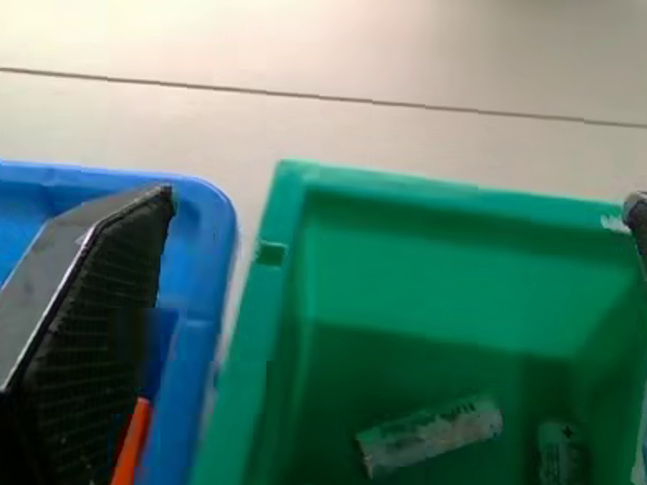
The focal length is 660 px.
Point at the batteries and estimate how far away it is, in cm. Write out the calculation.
Position in the image: (431, 436)
Edge pixels: (362, 456), (498, 409)
Apparent span = √((498 − 362)² + (456 − 409)²) = 144 px
True span ≈ 5.0 cm
Depth = focal length × true span / apparent span = 660 × 5.0 / 144 = 22.9 cm
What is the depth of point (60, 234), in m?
0.075
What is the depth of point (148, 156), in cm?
28.6
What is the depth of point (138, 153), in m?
0.287
